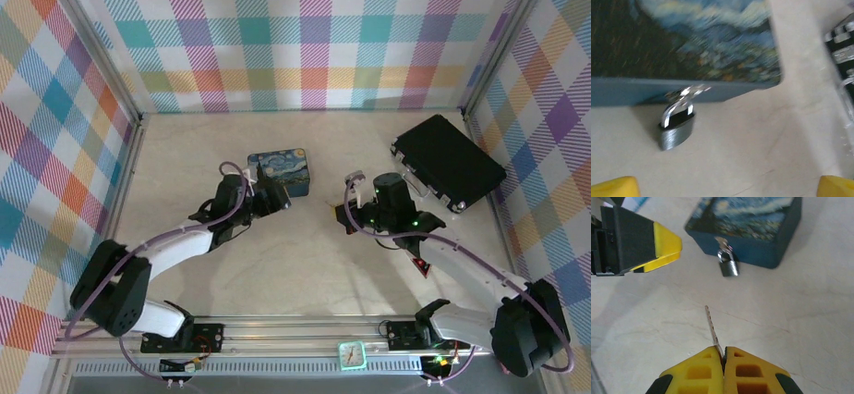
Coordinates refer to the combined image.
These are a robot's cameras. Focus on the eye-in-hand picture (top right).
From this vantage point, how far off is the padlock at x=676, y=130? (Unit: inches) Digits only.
6.5
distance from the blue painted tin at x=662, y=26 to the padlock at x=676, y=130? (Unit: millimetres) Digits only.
77
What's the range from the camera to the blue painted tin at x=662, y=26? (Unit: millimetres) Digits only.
125
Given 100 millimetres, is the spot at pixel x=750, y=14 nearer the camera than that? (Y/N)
N
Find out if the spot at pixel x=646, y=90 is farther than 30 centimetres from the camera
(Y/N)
N
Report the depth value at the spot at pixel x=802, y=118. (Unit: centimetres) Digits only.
33.5
